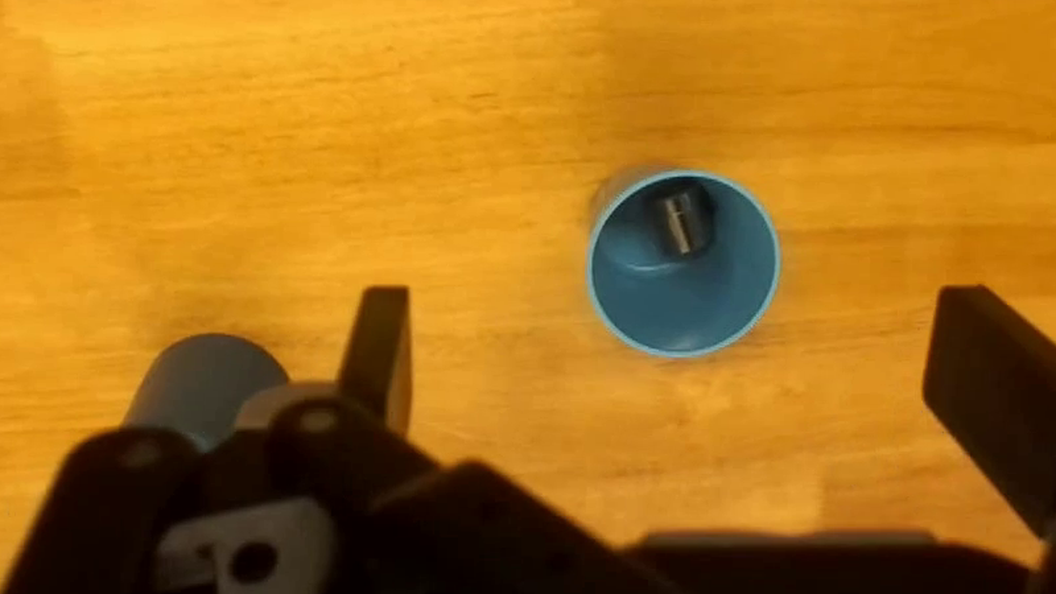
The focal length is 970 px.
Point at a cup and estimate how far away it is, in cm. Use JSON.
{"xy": [680, 309], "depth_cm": 43.2}
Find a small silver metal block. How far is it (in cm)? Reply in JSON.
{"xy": [685, 219], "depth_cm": 44.9}
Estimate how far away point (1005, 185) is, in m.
0.454
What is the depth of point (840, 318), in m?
0.469
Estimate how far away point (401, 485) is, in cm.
9.6
